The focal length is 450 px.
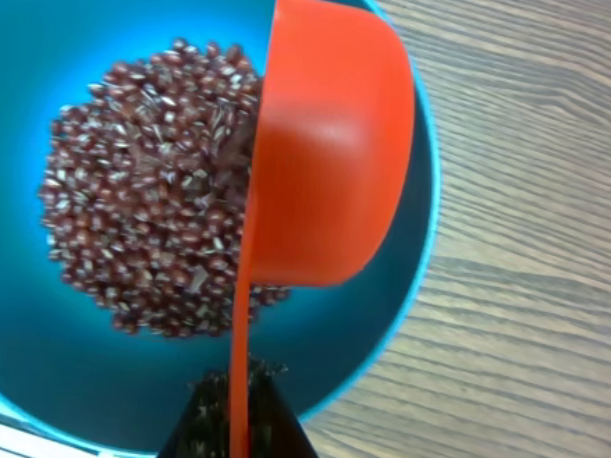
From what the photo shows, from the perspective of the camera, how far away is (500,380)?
24.9 cm

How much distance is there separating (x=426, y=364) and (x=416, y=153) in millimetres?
143

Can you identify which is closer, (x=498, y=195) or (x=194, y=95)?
(x=194, y=95)

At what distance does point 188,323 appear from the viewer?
0.186 meters

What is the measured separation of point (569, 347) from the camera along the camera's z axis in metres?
0.251

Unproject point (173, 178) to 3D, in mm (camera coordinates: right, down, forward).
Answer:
(-53, -20, 177)

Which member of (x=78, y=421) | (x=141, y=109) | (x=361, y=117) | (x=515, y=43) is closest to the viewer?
(x=361, y=117)

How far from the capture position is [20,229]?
167mm

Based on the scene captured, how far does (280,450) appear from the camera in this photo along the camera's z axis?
0.062 m

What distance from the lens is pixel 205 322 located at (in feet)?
0.614

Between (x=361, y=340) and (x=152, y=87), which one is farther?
(x=152, y=87)

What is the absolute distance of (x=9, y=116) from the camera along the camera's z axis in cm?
15.9

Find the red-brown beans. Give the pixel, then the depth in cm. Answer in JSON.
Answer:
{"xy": [141, 224], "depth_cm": 17.6}

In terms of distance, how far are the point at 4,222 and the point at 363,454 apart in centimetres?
20.8

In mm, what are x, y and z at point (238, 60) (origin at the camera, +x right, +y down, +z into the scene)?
(-28, -70, 185)

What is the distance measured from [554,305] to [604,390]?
0.051 m

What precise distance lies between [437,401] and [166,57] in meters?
0.215

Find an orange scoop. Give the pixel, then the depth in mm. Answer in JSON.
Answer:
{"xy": [329, 162], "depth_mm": 96}

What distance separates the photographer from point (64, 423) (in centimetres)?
13.1
